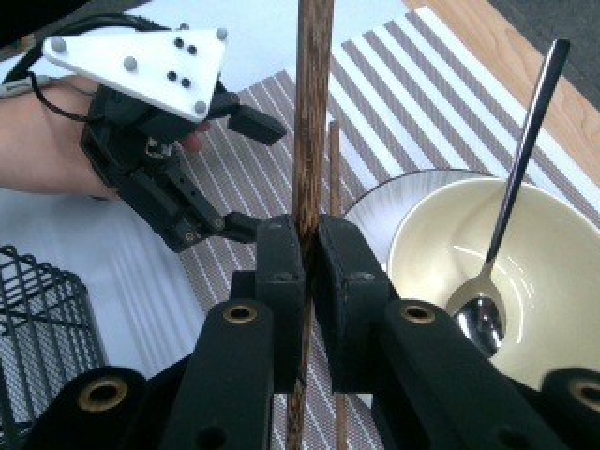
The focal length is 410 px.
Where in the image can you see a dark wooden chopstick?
[310,132]

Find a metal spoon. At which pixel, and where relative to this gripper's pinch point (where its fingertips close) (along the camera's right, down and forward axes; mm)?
[520,158], offset (119, -43, 118)

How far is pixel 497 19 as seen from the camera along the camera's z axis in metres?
0.405

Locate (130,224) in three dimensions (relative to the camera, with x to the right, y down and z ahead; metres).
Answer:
(-0.136, -0.001, 0.317)

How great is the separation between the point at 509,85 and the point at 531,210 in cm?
17.9

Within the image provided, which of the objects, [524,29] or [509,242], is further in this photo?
[524,29]

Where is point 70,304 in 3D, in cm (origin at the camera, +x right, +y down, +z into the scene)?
(-15.7, 5.4, 26.6)

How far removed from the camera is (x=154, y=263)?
30.5 centimetres

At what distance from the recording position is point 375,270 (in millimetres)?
77

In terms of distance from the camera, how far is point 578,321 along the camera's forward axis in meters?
0.237

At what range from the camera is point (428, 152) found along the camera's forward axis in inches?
13.04

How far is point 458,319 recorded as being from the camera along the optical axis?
24.1 centimetres

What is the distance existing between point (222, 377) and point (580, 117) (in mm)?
412

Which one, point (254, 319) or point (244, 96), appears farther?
point (244, 96)

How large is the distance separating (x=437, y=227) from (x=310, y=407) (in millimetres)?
143

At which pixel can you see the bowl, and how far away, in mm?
[533, 282], 265 mm

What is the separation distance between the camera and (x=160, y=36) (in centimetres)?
19.0

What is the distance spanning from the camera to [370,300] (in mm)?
74

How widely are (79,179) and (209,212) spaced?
0.082m

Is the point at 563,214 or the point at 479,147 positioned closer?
the point at 563,214
